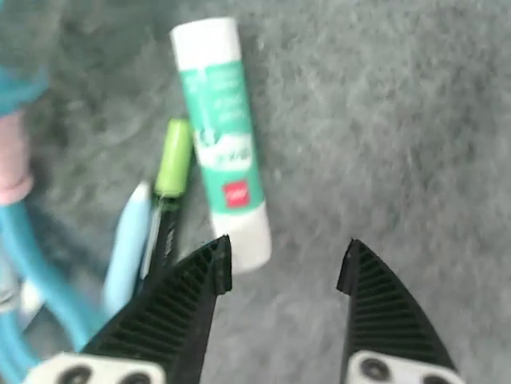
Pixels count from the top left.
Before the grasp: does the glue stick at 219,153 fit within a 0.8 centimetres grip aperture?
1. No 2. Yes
1.
